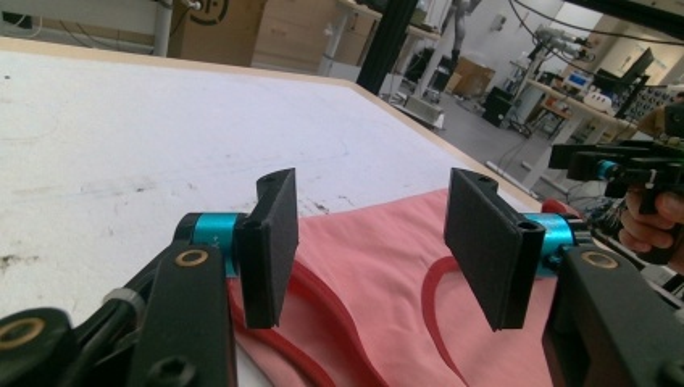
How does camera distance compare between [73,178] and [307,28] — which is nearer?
[73,178]

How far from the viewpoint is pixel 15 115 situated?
23.3cm

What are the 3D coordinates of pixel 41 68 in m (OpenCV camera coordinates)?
(-0.254, -0.105, 0.293)

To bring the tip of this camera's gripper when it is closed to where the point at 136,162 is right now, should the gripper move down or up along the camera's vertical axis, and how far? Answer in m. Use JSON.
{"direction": "up", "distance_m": 0.029}

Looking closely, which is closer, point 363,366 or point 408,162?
point 363,366

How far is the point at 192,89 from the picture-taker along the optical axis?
372mm

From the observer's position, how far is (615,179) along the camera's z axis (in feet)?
0.932

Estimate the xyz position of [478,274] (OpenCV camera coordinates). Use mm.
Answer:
(34, 20, 88)

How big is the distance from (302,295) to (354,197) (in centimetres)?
15.2

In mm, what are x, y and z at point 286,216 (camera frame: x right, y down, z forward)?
(-15, 6, 92)

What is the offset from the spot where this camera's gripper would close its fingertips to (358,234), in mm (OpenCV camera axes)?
(2, 21, 132)

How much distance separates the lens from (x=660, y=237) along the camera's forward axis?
0.987ft

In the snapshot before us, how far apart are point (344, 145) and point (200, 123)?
0.506ft

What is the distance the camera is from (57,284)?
15.3 centimetres

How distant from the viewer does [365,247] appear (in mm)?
237

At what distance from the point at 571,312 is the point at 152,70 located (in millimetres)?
427

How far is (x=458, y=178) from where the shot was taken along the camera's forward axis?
99mm

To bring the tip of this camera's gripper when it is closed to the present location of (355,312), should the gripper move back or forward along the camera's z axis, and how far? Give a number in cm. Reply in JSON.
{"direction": "forward", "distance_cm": 7.6}

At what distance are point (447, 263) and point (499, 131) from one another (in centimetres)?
461.1

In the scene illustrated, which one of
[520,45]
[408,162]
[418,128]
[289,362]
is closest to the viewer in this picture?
[289,362]

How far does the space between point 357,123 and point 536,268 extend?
42.6 cm

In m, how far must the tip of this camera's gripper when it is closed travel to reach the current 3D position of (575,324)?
0.061

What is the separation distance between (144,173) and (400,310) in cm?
18.8

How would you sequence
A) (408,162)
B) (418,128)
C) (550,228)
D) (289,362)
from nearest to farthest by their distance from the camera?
(550,228) < (289,362) < (408,162) < (418,128)

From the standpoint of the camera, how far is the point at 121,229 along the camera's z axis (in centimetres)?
19.0

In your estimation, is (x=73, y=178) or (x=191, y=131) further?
(x=191, y=131)

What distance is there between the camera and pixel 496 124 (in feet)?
15.211
